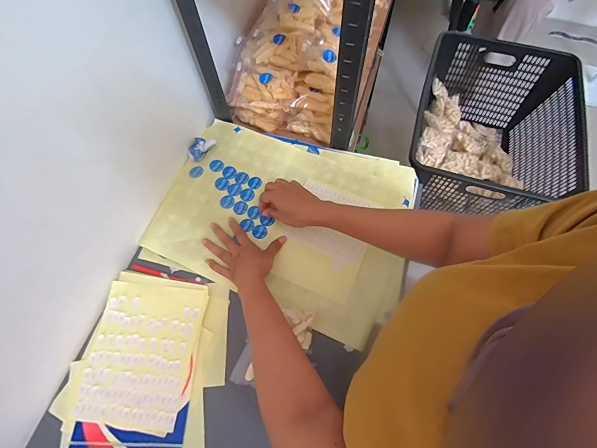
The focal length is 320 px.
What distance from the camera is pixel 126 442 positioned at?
48.0cm

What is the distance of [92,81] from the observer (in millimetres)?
522

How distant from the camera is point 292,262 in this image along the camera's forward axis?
0.576 metres

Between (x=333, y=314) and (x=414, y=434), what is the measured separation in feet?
0.994

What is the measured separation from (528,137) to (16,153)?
4.200 ft

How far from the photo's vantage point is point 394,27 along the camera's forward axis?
1.695 meters

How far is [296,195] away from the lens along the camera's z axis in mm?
551

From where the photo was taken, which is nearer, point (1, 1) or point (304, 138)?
point (1, 1)

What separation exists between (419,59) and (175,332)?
6.237 feet

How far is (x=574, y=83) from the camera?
0.834 meters

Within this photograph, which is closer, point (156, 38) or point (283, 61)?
point (156, 38)

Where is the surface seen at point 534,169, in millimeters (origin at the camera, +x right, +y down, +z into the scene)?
(700, -163, 906)

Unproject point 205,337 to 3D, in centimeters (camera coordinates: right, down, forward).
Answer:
(-15.3, 18.5, 53.6)

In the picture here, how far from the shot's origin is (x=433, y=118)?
3.279 feet

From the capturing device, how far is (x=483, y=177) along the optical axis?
975mm

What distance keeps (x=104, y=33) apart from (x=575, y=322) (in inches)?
26.66

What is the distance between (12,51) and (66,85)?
0.224ft

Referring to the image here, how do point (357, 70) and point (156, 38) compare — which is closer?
point (357, 70)

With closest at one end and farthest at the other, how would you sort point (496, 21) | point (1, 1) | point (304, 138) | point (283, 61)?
point (1, 1) → point (283, 61) → point (304, 138) → point (496, 21)

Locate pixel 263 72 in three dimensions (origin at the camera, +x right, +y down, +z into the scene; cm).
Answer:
(-7.4, -32.2, 66.1)

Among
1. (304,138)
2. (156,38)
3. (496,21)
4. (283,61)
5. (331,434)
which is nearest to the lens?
(331,434)

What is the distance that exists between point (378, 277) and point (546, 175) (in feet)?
2.163

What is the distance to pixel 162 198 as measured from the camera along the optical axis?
636 millimetres
